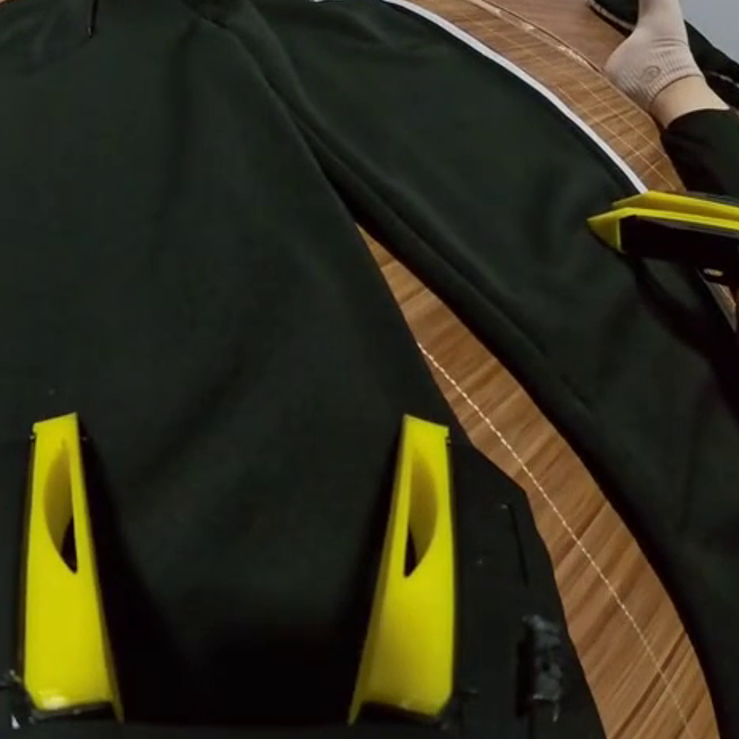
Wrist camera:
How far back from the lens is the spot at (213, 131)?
Seen from the camera, the spot at (213, 131) lies at a depth of 28.1 centimeters.
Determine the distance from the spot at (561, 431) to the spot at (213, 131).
The vector from the spot at (561, 431) to the spot at (213, 131) has a length of 29.4 centimeters.
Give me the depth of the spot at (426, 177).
From the lens, the spot at (426, 177) is about 31.7 centimeters away.
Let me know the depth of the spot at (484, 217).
The spot at (484, 217) lies at roughly 31.1 centimeters from the camera.
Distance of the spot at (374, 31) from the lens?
Measured from the camera, the spot at (374, 31) is 44.9 centimeters away.
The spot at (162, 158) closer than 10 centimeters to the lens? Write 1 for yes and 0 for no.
0
